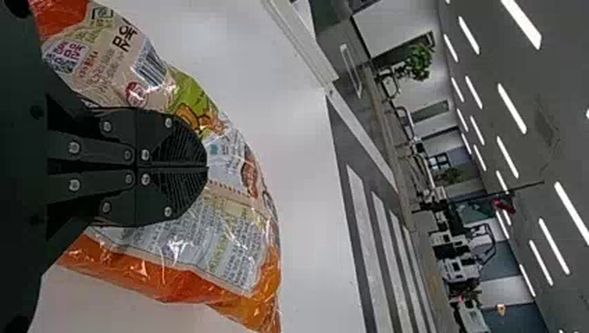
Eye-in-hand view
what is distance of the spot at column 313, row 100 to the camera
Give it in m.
0.64
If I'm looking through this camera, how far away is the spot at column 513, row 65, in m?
5.44
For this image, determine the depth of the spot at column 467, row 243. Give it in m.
8.87
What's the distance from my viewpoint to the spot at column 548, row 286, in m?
8.75
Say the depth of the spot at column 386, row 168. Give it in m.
6.23
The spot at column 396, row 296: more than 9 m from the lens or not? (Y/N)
N
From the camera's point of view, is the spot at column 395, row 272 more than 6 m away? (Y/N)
N
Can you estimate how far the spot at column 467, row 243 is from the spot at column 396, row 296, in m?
6.48
